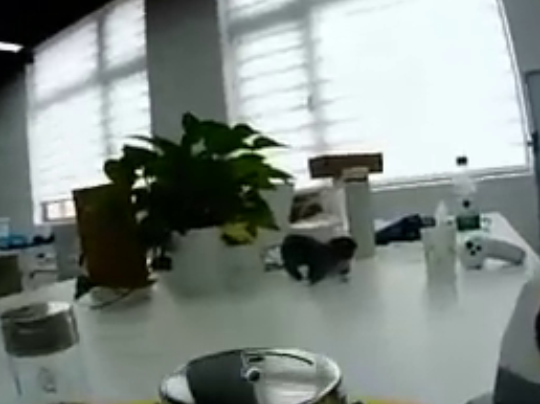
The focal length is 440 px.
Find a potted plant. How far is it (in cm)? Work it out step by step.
Pixel: (195, 189)
Edge pixels: (141, 232), (271, 166)
Apparent size = √((271 - 141)² + (232 - 166)²) = 146 px
Physical size ≈ 29.9 cm
Depth = focal length × physical size / apparent size = 440 × 29.9 / 146 = 90.1 cm
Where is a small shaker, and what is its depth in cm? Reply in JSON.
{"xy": [42, 340], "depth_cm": 25.0}
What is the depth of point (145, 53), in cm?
301.0
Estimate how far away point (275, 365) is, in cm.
10.2
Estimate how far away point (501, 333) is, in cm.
42.6
